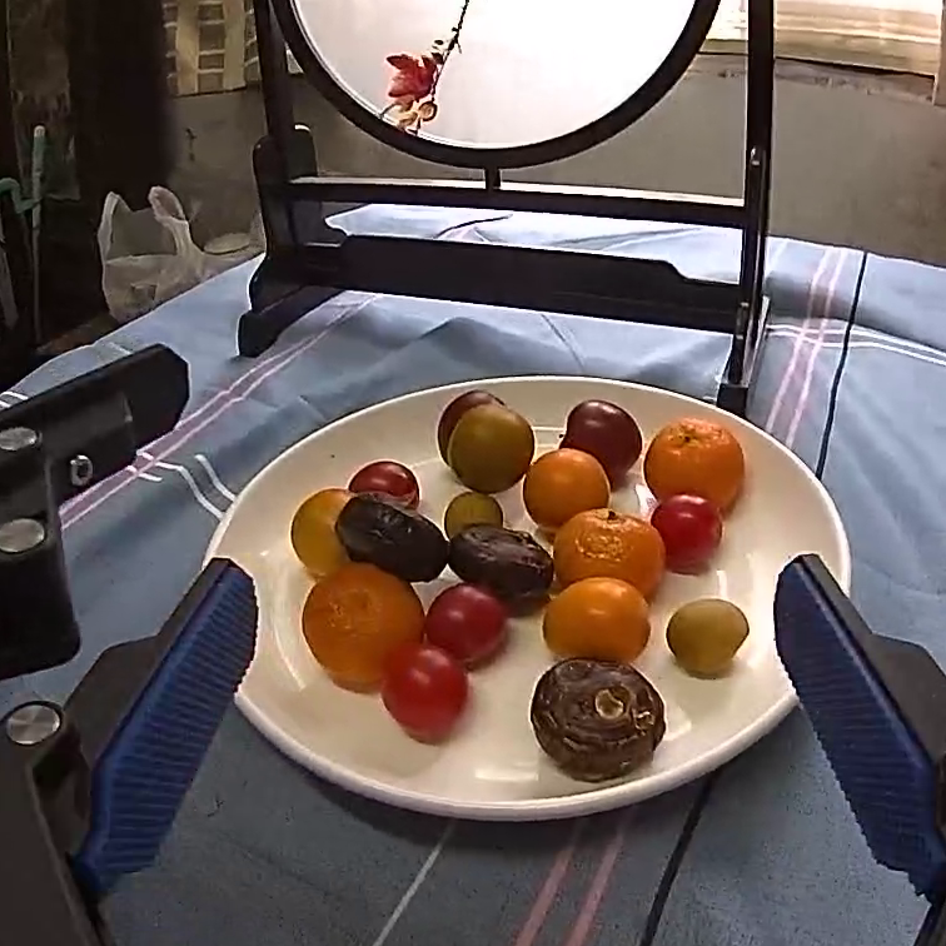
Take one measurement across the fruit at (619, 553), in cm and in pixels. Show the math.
Real size ≈ 4.3 cm
Endpoints: (554, 543), (665, 561)
Size in the image = √((665 − 554)² + (561 − 543)²) = 112 px
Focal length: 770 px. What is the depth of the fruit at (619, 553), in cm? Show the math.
Depth = focal length × real size ÷ size in the image = 770 × 4.3 ÷ 112 = 29.6 cm
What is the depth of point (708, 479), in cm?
32.5
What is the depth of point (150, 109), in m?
1.47
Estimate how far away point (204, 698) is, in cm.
9.8
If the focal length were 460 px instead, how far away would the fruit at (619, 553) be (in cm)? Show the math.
Depth = focal length × real size ÷ size in the image = 460 × 4.3 ÷ 112 = 17.7 cm
